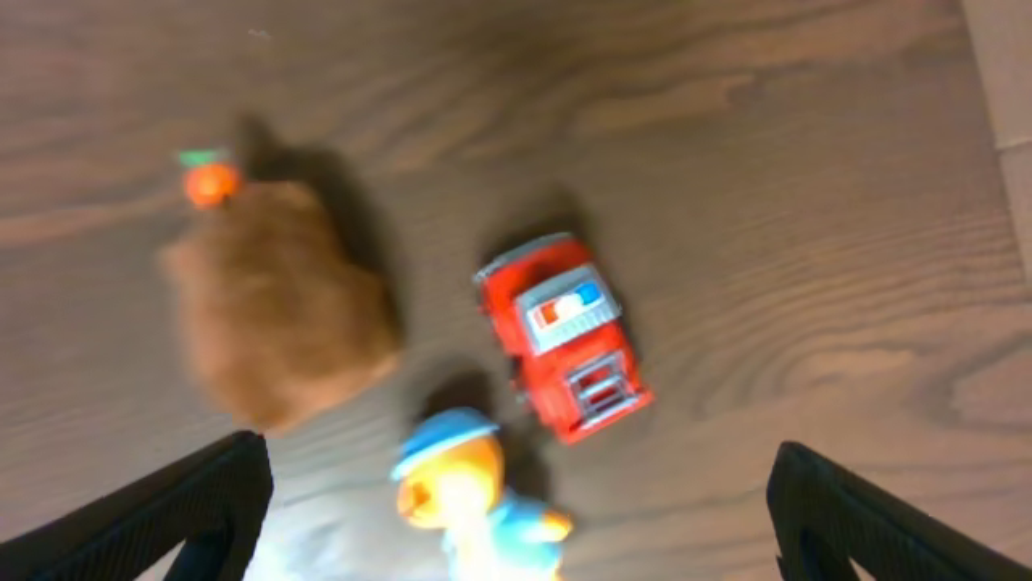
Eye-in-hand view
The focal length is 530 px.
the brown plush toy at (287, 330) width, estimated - 0.072 meters
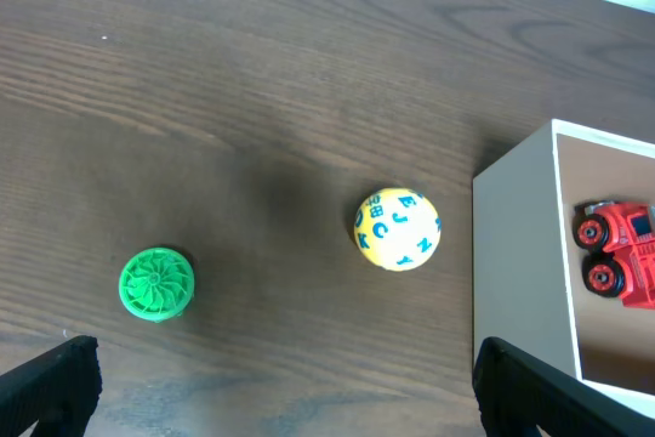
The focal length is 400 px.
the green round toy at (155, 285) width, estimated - 0.051 meters
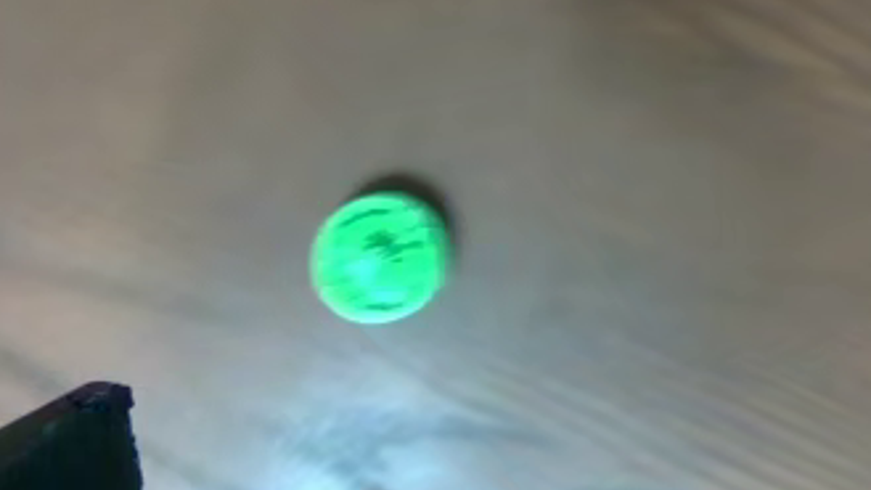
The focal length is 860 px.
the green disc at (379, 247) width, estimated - 0.056 meters
